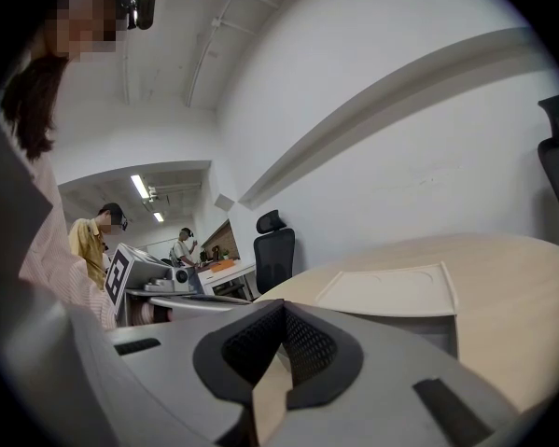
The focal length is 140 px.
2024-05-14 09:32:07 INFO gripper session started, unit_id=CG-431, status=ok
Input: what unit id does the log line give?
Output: CG-431
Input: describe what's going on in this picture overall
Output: it's a wide-angle view from a gripper in a white-walled room, with the dark gripper tips at the bottom and a light wooden table with a pale tray-like object on it. a person in pink stands close on the left, and further back there are people in caps or headgear near cluttered work surfaces. a black office chair with a headrest sits near the middle.
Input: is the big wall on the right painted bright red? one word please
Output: no
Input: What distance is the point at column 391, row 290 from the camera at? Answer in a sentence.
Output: The point at column 391, row 290 appears at a camera distance of 19.6 cm.
